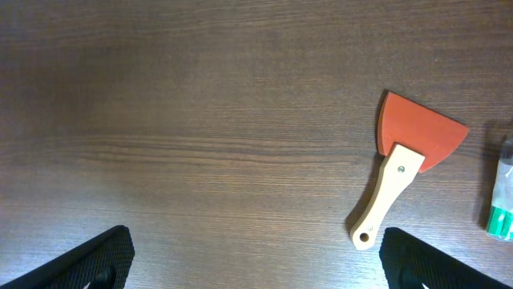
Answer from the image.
Is a left pan the correct fix for the scraper being off-centre?
No.
If each half of the frame held a separate inventory, which half's inventory, left or right, would be missing the wooden handle?
Left.
